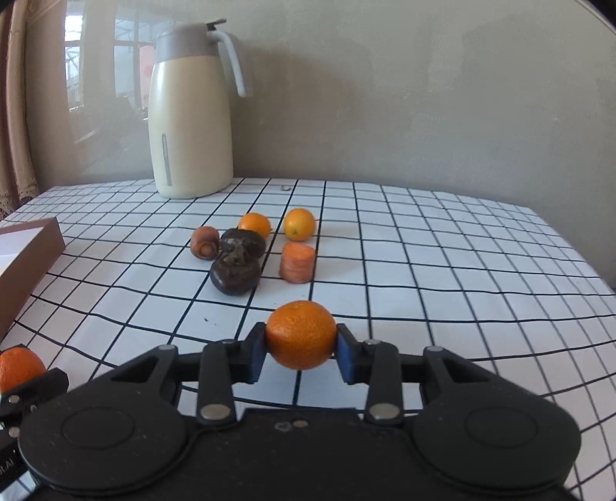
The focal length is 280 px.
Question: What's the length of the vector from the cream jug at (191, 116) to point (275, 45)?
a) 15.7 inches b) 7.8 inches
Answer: b)

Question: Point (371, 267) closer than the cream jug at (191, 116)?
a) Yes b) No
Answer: a)

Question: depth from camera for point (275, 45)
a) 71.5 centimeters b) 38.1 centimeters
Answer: b)

